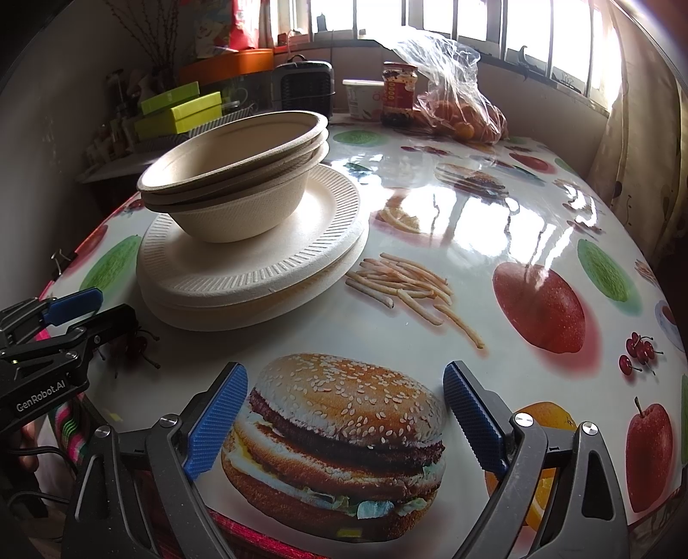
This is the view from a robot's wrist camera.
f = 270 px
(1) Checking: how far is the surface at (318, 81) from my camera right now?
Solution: 14.5 inches
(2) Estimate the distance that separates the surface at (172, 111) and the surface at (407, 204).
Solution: 22.4 inches
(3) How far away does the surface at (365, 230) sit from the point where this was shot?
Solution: 6.6 inches
